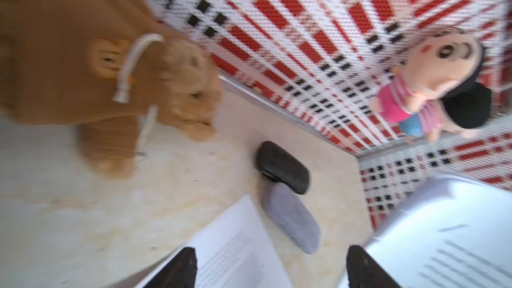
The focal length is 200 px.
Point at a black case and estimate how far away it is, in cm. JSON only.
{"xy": [278, 165], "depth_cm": 38.4}
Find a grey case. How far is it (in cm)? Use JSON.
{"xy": [284, 207], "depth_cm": 35.8}
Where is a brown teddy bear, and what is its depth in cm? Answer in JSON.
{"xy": [84, 62], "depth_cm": 16.6}
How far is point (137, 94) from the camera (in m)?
0.201
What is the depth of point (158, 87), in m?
0.212
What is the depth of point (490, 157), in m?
0.602
